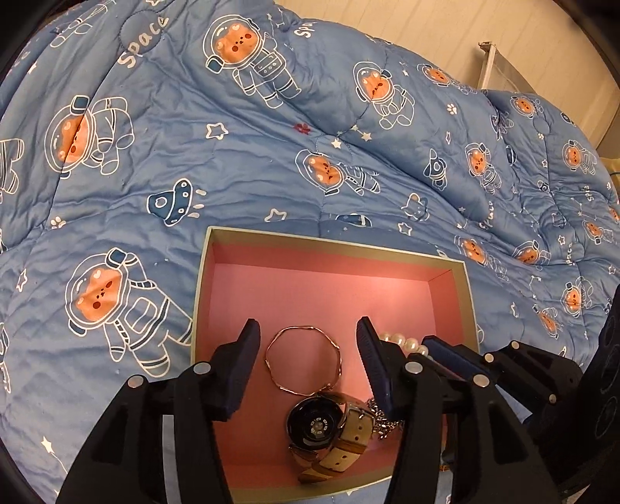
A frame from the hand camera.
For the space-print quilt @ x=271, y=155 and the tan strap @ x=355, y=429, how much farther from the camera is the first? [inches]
around 6.1 in
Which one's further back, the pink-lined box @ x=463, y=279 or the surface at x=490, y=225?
the surface at x=490, y=225
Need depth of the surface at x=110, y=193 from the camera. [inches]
around 6.4 in
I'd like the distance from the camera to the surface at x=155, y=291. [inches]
around 5.7 in
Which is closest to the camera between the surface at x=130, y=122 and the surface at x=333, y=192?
the surface at x=130, y=122
